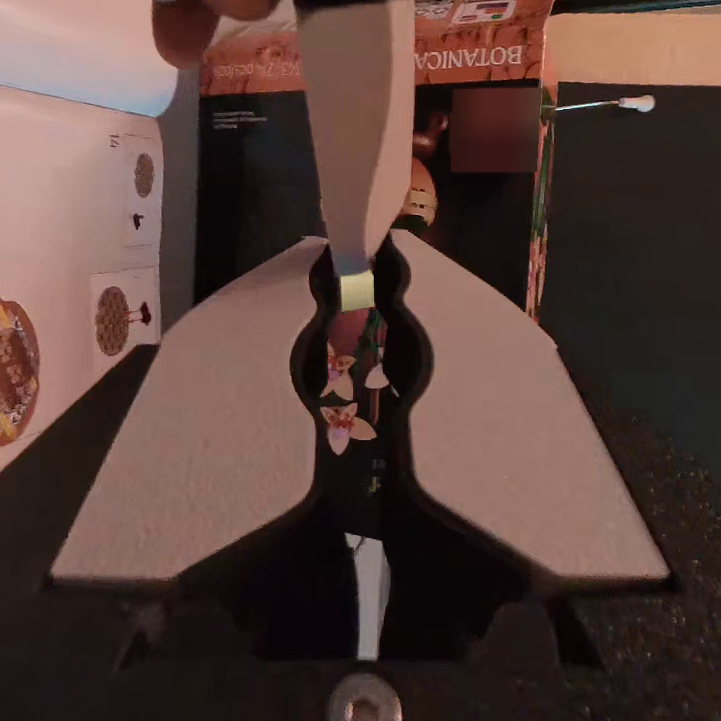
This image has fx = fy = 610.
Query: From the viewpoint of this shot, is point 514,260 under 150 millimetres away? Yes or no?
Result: No.
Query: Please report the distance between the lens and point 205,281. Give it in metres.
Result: 0.354 metres.
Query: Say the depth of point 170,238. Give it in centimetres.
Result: 33.2 centimetres.
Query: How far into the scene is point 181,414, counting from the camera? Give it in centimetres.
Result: 8.4 centimetres.
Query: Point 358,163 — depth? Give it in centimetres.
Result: 9.1 centimetres.
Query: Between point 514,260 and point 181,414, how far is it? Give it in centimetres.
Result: 23.4 centimetres.
